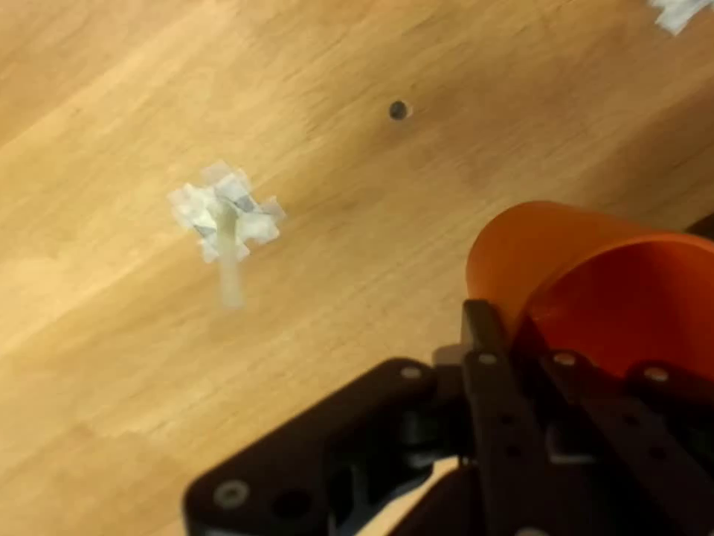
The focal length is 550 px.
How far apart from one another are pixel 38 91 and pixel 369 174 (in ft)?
0.484

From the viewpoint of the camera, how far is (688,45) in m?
0.266

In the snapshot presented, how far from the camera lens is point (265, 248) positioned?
287 mm

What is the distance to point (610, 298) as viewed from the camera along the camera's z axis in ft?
0.633

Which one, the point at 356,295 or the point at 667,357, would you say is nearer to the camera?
the point at 667,357

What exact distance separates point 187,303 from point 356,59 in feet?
0.500

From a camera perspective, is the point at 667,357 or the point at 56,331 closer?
the point at 667,357

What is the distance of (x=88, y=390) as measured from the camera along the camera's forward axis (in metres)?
0.315

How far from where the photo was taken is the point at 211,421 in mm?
338

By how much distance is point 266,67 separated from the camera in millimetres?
246

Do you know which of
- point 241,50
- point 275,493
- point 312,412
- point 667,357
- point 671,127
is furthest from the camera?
point 671,127

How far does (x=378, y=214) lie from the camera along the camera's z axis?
0.942 feet

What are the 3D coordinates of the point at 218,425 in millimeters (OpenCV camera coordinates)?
(-85, 97, 340)

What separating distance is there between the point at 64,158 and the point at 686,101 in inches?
12.19

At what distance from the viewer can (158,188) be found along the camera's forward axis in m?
0.265

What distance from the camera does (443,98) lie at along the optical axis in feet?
0.864

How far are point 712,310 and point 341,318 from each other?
0.197 metres

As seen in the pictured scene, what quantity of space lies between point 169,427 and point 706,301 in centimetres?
29.4

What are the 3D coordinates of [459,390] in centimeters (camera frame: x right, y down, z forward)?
(2.3, 2.8, 12.2)

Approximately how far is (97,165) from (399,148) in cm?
14.1

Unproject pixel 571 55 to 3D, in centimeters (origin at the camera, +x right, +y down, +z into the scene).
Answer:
(10.5, -10.4, 26.1)

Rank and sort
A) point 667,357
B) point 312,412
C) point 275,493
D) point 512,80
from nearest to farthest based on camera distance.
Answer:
point 275,493
point 312,412
point 667,357
point 512,80
